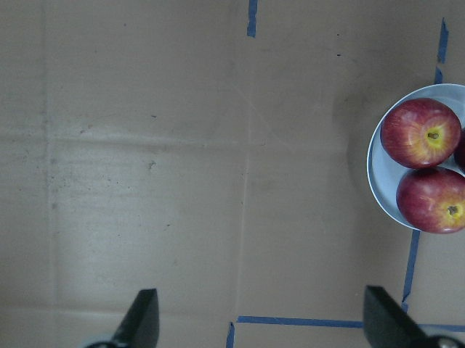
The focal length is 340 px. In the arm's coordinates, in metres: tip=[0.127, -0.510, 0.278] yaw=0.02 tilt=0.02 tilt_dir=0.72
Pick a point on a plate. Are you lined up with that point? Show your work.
Plate: pixel (385, 172)
Where the gripper would land: (241, 201)
Error right in the picture ~ 0.180 m
Error up in the picture ~ 0.034 m
Picture right, in the arm's axes = (cos(yaw), sin(yaw)) = (cos(0.02), sin(0.02)) = (1.000, 0.020)
Picture up, in the arm's axes = (-sin(yaw), cos(yaw)) = (-0.020, 1.000)
Move = error right * picture right + error up * picture up = 0.180 * (1.000, 0.020) + 0.034 * (-0.020, 1.000) = (0.179, 0.038) m
Target = tip + move = (0.127, -0.510) + (0.179, 0.038) = (0.306, -0.472) m
Distance to move = sqrt(0.179**2 + 0.038**2) = 0.183 m
Lined up (within 0.02 m)? 0.183 >= 0.02, so no
